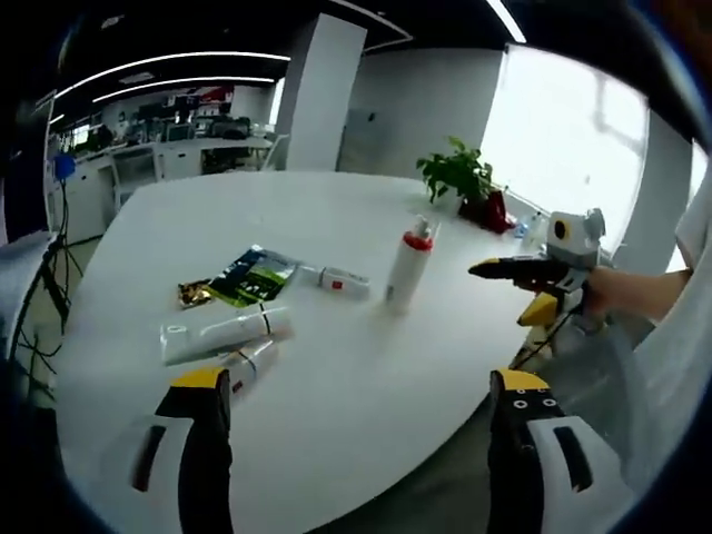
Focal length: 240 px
Prompt: Trimming one side off the image so that the sachet seen at 248,275 is cut out, which side goes, the left or right?
Response: Left.

Prompt: Which side of the image, right or left, is farther from the sachet seen at 248,275?
Response: Right.

